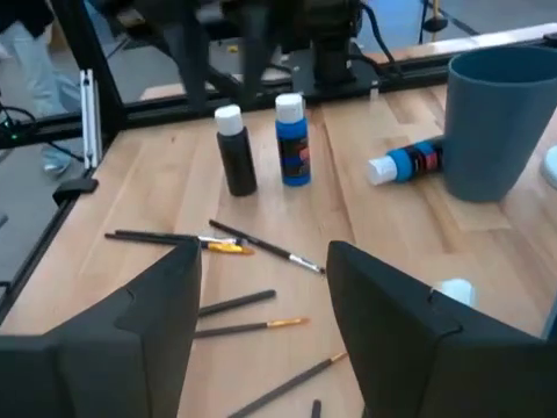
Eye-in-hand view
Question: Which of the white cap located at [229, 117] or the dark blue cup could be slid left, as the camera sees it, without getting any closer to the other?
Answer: the white cap

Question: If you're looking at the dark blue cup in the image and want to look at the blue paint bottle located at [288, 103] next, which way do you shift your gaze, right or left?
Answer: left

